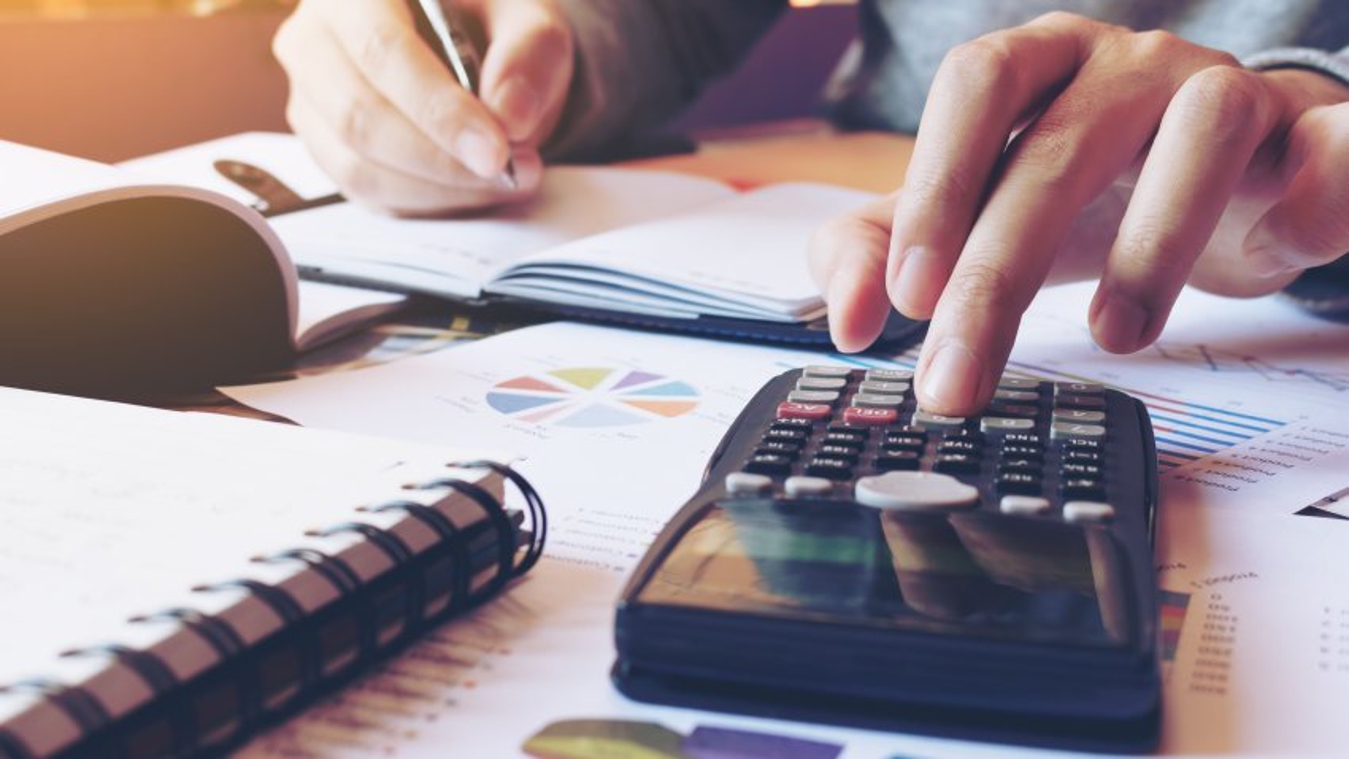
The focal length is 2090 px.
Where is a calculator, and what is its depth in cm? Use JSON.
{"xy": [913, 567], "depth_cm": 32.2}
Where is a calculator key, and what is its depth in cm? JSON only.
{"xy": [914, 491], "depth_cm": 34.5}
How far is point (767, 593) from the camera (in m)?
0.314
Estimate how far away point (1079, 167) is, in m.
0.416
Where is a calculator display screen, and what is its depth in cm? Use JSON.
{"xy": [902, 572], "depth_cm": 32.1}
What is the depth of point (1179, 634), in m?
0.333
